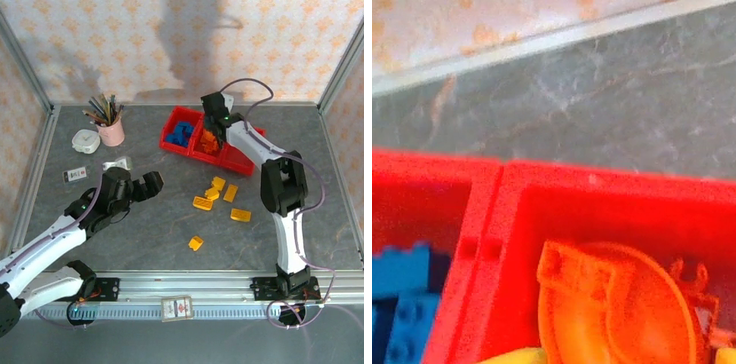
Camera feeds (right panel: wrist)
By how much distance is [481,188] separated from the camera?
6.70 inches

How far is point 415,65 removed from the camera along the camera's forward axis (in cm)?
32.8

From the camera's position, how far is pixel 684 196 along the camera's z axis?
147mm

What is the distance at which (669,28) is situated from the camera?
272 millimetres

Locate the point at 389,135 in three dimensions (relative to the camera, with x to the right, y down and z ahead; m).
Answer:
(-0.100, -0.028, 0.299)

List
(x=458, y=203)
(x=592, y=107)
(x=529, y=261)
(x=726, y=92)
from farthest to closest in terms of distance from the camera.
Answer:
(x=592, y=107) > (x=726, y=92) > (x=458, y=203) > (x=529, y=261)

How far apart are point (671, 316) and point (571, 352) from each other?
0.132ft

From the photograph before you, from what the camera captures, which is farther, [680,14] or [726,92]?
[680,14]

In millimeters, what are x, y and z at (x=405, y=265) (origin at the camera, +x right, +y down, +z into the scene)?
(-67, 39, 218)

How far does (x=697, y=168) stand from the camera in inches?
9.09

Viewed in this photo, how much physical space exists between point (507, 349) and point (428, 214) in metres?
0.089

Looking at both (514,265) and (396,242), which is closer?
(514,265)

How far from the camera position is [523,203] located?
16.6 centimetres

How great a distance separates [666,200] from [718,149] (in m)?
0.099

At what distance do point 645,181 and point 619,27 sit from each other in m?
0.163

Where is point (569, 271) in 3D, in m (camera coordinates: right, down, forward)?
(0.006, 0.036, 0.178)

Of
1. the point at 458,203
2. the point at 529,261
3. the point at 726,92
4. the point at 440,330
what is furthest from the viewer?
the point at 726,92

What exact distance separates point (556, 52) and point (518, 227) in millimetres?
159

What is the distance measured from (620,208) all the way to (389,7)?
0.695ft

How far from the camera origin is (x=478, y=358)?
0.479 ft

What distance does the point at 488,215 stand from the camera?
6.53 inches

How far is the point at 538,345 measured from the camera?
0.188 meters

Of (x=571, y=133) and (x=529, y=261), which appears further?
(x=571, y=133)
